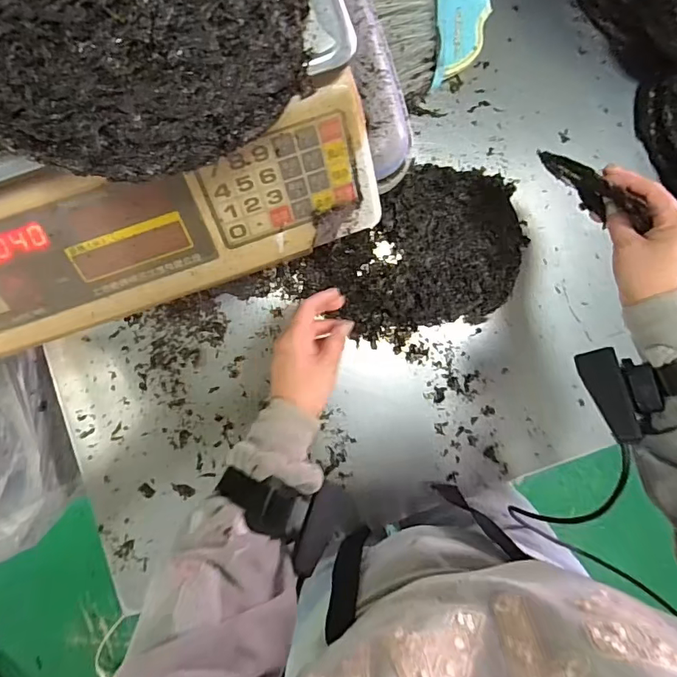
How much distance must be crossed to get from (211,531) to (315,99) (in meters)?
0.30

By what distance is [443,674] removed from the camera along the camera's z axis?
250 mm

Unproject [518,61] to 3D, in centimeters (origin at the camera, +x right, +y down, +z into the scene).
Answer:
(22.1, -34.3, 53.9)

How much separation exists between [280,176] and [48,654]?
141.5 centimetres

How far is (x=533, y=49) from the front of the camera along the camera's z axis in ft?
1.78

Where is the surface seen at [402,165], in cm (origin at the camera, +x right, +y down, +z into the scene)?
(5.7, -15.6, 39.7)

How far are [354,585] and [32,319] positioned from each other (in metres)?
0.36

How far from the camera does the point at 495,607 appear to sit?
0.28m

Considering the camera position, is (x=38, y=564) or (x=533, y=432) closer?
(x=533, y=432)

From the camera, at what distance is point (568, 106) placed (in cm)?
55.0

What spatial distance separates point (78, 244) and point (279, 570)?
0.904 feet

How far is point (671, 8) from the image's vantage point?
0.47m

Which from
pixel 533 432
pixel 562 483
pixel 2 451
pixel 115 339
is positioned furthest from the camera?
pixel 562 483

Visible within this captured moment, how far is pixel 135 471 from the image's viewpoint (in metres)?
0.55

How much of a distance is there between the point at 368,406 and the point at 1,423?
1.211 ft

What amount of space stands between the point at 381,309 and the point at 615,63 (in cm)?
42.4

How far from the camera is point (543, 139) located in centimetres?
55.2

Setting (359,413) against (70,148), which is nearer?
(70,148)

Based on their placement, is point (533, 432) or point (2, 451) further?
point (533, 432)

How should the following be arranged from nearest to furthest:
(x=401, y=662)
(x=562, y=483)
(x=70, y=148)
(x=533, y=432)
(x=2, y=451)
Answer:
1. (x=70, y=148)
2. (x=401, y=662)
3. (x=2, y=451)
4. (x=533, y=432)
5. (x=562, y=483)

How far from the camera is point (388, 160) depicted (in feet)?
1.28

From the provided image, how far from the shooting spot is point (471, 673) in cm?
25.4

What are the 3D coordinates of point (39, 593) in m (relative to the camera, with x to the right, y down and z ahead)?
(-0.753, 0.624, 1.217)
